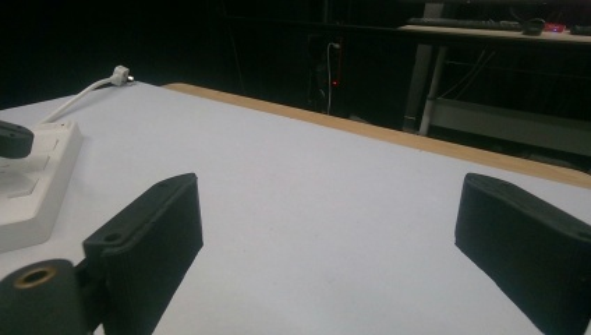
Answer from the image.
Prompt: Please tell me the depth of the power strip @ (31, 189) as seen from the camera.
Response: The depth is 0.254 m.

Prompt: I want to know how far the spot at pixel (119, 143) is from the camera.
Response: I'd say 0.390 m.

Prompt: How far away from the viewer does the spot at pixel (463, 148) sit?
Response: Roughly 0.441 m.

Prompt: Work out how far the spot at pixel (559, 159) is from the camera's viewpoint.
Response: The spot at pixel (559, 159) sits about 1.560 m away.

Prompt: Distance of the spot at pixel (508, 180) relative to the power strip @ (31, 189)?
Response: Somewhere around 0.464 m.

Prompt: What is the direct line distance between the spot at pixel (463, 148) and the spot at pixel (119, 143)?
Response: It's about 0.476 m.

